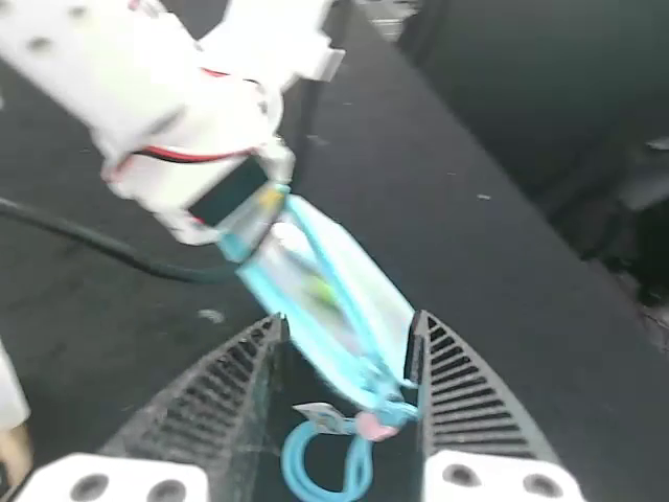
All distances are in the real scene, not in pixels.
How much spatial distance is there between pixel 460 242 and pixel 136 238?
10.69 inches

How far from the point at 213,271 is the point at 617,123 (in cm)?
53.5

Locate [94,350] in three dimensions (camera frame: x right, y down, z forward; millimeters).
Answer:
(-150, 66, 304)

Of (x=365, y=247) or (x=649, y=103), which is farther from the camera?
(x=649, y=103)

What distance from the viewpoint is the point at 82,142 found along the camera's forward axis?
0.382 meters

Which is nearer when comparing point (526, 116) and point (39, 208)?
point (39, 208)

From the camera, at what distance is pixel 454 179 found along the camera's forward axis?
0.467 metres

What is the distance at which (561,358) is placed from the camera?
38.9 centimetres

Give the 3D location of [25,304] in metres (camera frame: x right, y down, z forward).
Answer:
(-0.196, 0.037, 0.308)

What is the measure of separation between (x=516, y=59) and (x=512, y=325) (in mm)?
403

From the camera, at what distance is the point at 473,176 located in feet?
1.561

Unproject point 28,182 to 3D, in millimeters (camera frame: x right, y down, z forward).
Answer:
(-223, -48, 353)

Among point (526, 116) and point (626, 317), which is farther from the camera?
point (526, 116)

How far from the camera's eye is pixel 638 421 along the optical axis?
375mm

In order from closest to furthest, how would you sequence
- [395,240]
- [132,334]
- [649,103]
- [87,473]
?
[87,473]
[132,334]
[395,240]
[649,103]

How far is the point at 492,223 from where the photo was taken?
0.448 m

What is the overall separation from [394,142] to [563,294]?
8.31 inches

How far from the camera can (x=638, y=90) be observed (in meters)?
0.554

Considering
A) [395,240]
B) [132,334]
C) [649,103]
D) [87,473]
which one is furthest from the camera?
[649,103]

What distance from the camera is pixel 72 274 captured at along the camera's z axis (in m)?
0.326

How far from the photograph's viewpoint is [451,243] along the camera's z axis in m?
0.424

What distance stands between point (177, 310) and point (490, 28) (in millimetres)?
549

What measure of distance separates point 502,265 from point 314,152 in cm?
19.9
